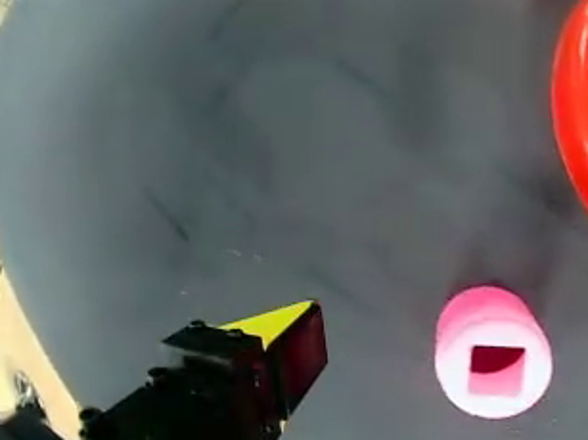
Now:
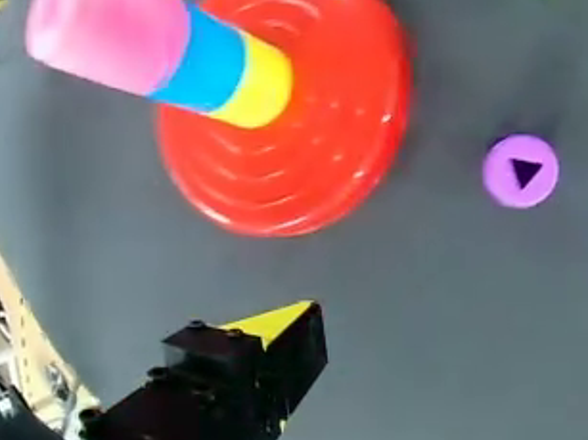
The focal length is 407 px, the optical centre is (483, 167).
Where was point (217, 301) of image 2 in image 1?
out of view
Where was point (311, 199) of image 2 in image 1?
out of view
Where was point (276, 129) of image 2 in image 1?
out of view
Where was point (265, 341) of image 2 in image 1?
on the gripper
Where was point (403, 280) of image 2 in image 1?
out of view
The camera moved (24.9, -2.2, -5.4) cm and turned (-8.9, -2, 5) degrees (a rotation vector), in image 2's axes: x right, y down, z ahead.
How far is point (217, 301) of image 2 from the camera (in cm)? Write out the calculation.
Same point in image 1: out of view, so can't triangulate
Depth ≈ 22.2 cm
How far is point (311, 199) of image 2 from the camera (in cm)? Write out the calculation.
Same point in image 1: out of view, so can't triangulate
Depth ≈ 20.1 cm
